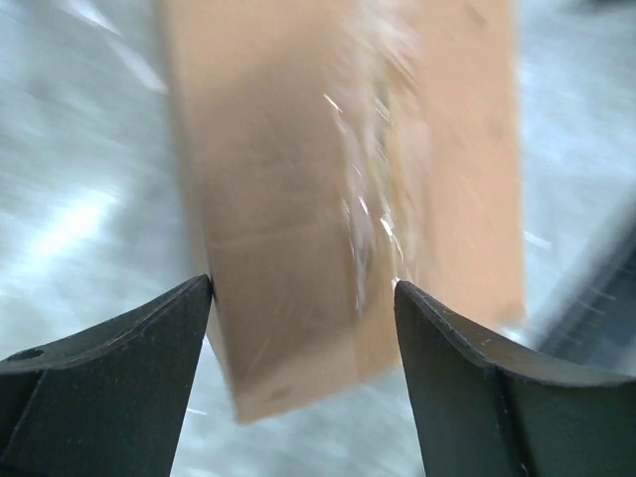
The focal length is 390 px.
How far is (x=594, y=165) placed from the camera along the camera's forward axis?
368mm

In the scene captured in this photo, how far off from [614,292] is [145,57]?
47.4cm

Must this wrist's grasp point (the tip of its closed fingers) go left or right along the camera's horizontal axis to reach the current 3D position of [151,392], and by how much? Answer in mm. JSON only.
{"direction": "left", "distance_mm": 36}

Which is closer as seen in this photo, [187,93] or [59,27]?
[187,93]

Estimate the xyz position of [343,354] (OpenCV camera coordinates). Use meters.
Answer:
(0.012, 0.049, 0.169)

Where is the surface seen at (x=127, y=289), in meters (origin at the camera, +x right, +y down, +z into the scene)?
(-0.113, 0.029, 0.231)

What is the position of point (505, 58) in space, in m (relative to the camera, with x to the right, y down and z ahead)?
(0.091, -0.088, 0.186)

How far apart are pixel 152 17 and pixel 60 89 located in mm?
65

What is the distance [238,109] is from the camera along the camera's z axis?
0.470 ft

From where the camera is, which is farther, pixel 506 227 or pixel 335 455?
pixel 335 455

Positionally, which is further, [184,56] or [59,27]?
[59,27]

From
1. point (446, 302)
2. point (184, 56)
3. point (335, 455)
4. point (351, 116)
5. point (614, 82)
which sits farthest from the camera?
point (614, 82)

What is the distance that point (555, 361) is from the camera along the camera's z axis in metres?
0.074

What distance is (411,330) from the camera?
0.122m

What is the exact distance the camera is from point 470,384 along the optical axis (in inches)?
2.95

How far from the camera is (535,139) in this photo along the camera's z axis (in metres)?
0.336

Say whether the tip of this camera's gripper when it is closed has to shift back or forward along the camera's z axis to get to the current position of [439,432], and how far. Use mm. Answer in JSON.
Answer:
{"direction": "back", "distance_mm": 55}

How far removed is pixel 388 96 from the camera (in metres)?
0.165

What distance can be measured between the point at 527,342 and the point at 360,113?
0.309m

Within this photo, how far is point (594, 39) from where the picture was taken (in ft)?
1.144

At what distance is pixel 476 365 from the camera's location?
0.237 feet

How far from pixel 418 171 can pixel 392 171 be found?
0.014 meters

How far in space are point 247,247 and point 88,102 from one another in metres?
0.143

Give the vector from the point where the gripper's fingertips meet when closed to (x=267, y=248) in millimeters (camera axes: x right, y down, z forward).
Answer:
(-13, -15, 2)

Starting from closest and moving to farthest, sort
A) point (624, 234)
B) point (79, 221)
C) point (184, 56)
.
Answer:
point (184, 56)
point (79, 221)
point (624, 234)

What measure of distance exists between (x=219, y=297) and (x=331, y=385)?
0.208 ft

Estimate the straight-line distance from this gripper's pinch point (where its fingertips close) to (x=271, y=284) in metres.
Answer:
0.012
